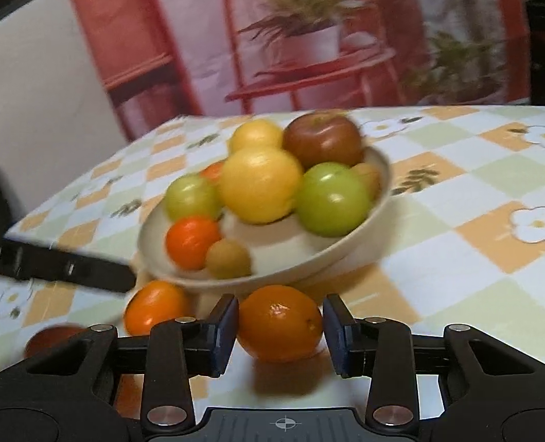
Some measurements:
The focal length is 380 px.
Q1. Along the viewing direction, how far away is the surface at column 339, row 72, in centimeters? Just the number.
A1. 92.8

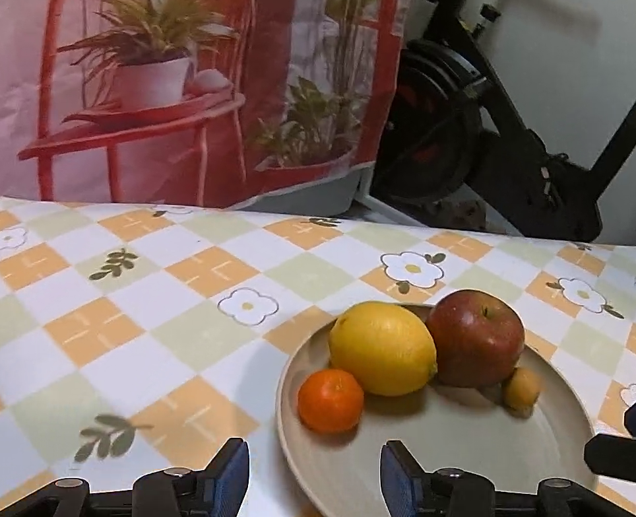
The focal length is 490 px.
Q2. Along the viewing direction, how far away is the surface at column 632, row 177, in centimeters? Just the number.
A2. 125.1

